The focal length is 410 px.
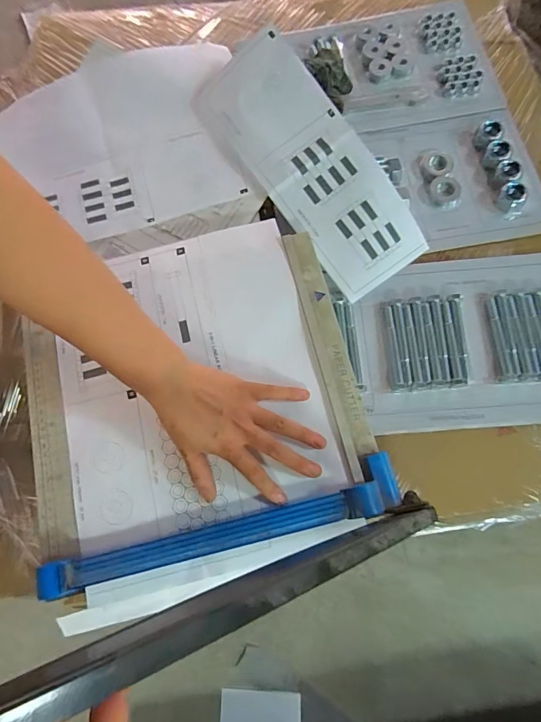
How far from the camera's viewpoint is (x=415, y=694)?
3.104 feet

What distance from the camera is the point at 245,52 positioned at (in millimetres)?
601

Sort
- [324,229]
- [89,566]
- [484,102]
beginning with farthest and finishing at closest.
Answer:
[484,102] → [324,229] → [89,566]

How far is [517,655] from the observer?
3.156 ft

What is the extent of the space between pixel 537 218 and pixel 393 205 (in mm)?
201

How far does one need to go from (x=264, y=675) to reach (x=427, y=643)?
15.90 inches

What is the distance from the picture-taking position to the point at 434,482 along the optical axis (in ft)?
1.581

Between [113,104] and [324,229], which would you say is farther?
[113,104]

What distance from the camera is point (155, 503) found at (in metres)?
0.435

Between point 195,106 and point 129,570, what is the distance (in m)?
0.621

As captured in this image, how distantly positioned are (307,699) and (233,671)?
0.186 m

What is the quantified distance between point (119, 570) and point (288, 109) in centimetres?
60.3

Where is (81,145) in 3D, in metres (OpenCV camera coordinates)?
(-0.287, -0.326, 0.621)

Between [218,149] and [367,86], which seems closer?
[218,149]

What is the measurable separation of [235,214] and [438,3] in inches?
19.83

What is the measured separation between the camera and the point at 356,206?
1.781ft

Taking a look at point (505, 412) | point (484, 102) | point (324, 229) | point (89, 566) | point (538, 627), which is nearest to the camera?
point (89, 566)

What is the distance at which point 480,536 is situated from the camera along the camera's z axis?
1023 mm

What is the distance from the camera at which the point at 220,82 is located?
604mm

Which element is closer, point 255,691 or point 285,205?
point 285,205

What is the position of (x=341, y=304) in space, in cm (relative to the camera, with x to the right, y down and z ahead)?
(9.2, -7.3, 52.9)

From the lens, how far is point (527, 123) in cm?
65.0

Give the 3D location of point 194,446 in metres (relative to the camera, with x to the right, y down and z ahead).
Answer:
(-0.077, 0.087, 0.412)
